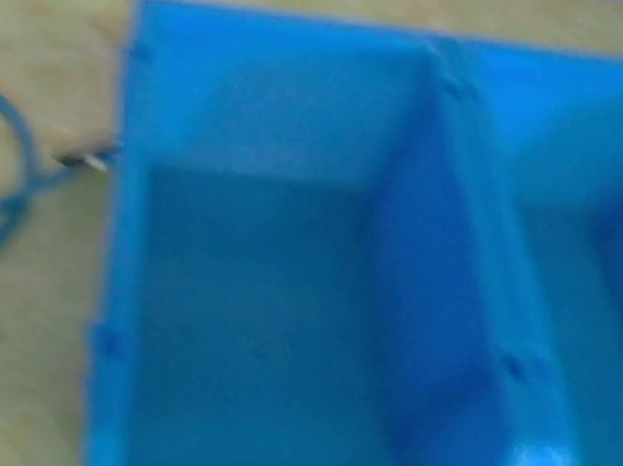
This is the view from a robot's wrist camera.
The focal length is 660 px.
Between the spot at 184,184 and the spot at 170,46, the object deeper in the scene is the spot at 184,184.
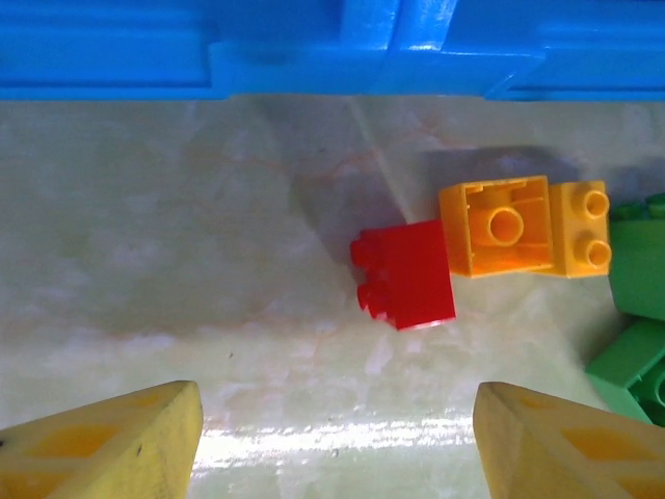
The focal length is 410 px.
Between the spot at 656,375 and the spot at 259,38, the object deeper in the scene is the spot at 656,375.
